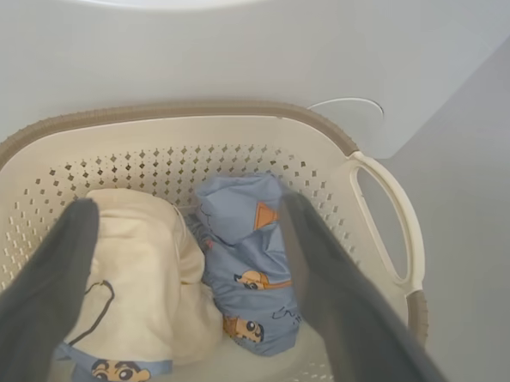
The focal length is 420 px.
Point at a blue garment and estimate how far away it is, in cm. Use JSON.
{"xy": [233, 225], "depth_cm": 34.8}
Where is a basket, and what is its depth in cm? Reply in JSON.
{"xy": [298, 148], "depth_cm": 37.5}
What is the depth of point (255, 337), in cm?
35.3
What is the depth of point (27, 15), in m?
0.266
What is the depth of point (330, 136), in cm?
35.0
